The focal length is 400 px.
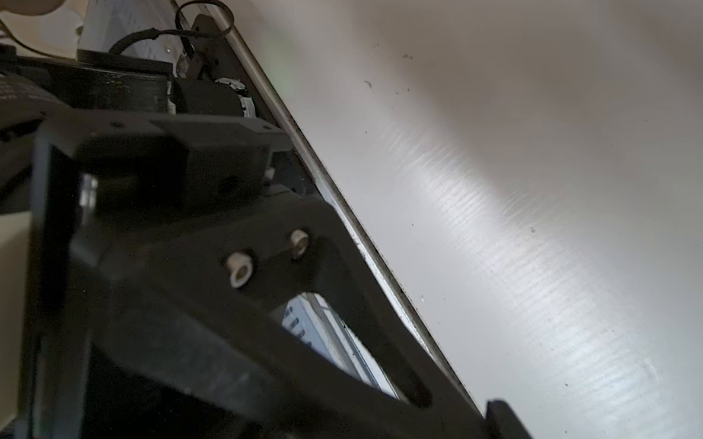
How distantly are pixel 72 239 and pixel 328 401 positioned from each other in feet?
0.196

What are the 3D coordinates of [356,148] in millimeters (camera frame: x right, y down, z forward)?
(5, -48, 281)

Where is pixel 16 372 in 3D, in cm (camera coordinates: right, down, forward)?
(-8.0, 3.4, 10.2)

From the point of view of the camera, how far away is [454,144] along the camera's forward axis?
236 millimetres

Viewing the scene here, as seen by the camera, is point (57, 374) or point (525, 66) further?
point (525, 66)

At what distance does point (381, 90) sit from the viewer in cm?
26.1

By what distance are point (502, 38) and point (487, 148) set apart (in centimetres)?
5.6

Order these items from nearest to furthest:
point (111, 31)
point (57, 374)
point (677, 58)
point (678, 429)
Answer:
point (57, 374)
point (677, 58)
point (678, 429)
point (111, 31)

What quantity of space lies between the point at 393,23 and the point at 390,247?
0.449 feet

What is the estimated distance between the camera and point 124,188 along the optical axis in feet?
0.296

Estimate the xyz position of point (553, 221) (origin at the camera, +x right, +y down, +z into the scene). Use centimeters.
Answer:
(11.0, 0.1, 20.9)

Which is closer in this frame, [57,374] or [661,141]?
[57,374]

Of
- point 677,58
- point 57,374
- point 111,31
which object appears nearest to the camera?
point 57,374

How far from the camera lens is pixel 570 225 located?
204 mm

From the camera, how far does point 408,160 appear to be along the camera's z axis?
25.7cm

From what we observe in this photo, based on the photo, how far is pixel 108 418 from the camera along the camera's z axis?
0.323 feet

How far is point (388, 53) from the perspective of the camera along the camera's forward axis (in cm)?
25.4

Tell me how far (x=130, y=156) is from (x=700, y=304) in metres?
0.232

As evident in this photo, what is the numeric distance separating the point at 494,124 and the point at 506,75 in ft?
0.082

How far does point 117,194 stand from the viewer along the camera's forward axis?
0.089 m

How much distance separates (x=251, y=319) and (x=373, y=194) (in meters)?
0.204

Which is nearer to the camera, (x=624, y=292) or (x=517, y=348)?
(x=624, y=292)

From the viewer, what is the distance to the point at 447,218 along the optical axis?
0.810 ft
